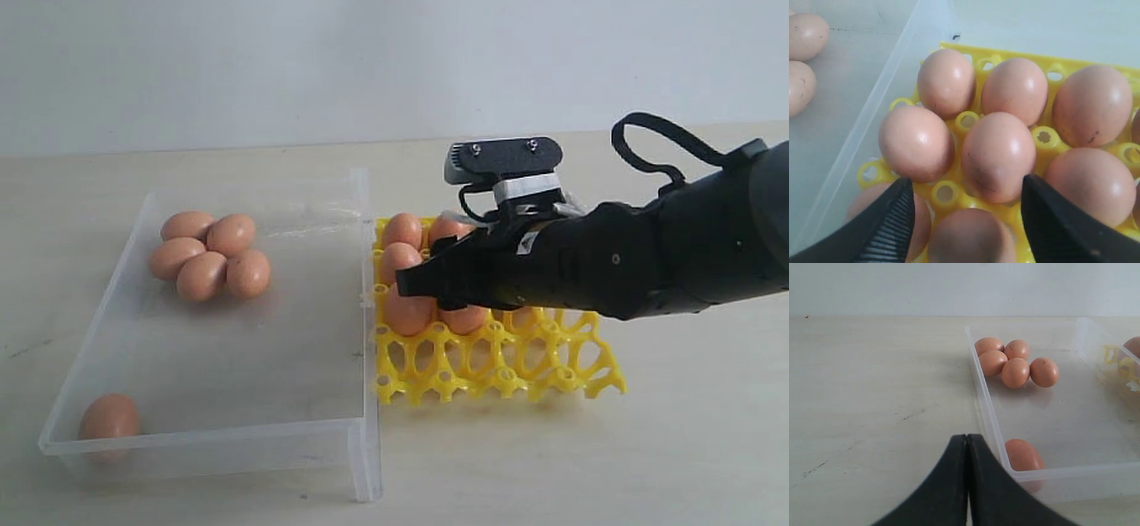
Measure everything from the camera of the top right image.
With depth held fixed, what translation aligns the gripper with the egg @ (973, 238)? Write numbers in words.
Right: two millimetres, down: thirteen millimetres
